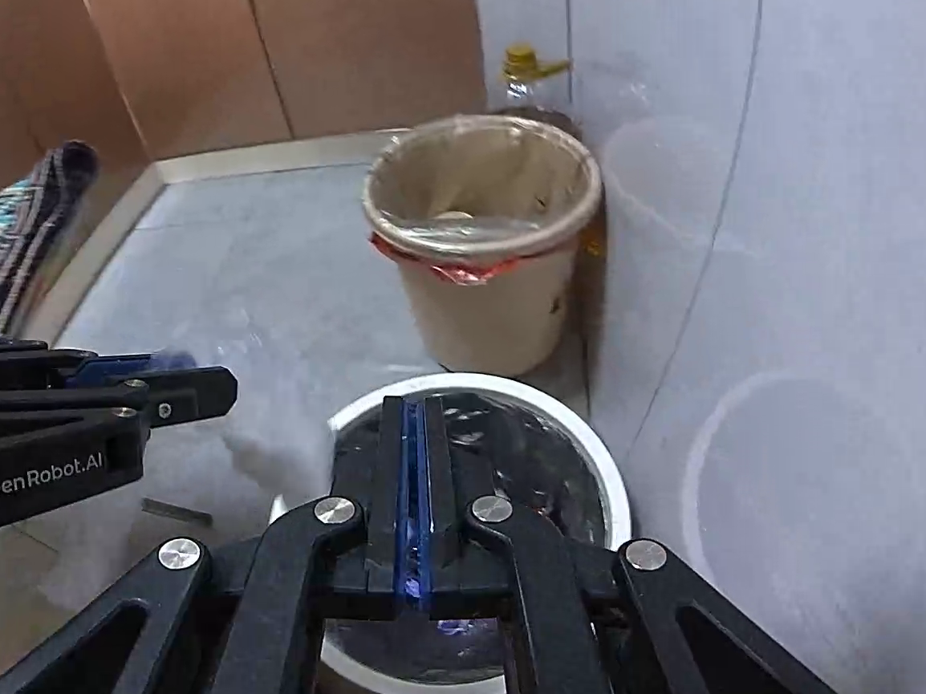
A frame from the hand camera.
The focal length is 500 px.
Quick one: is the beige plastic bin under 3.8 in wide? (Y/N)
N
Checking: how far is the beige plastic bin from my camera right now?
27 in
Can u tell how long the beige plastic bin is
13 in
